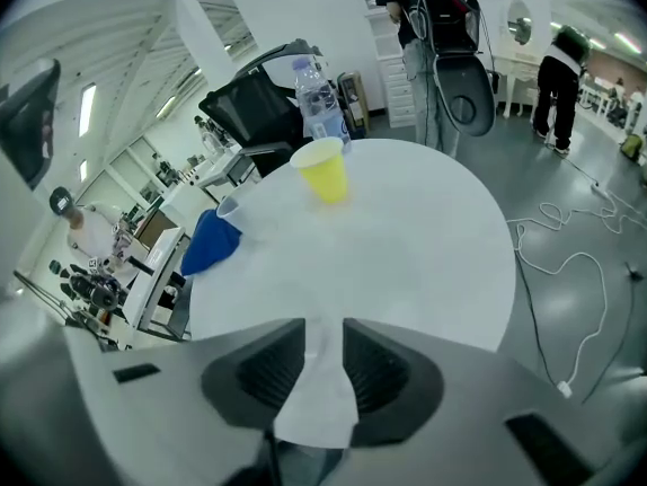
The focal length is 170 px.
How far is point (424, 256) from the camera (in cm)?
15.8
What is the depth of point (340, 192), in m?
0.241
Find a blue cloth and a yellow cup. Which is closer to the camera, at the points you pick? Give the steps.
Blue cloth: pixel (215, 239), depth ≈ 25.9 cm
Yellow cup: pixel (320, 164), depth ≈ 19.3 cm
Compare the depths: 19.3 < 25.9
Closer: yellow cup
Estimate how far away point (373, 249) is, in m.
0.185
